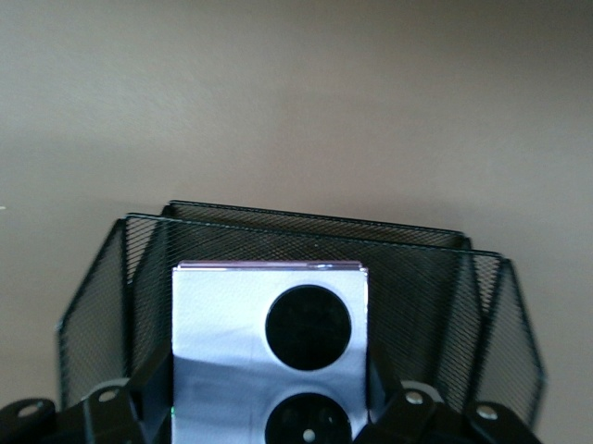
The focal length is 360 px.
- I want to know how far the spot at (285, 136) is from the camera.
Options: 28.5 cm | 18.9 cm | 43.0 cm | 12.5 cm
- 28.5 cm
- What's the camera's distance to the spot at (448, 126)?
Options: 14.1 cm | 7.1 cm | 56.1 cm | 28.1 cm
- 28.1 cm
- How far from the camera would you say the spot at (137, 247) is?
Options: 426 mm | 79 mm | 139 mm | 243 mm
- 243 mm
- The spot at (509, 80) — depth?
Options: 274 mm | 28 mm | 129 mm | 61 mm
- 274 mm
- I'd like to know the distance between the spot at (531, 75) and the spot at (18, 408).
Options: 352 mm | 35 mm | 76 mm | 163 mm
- 352 mm
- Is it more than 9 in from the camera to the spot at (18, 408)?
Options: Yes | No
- No
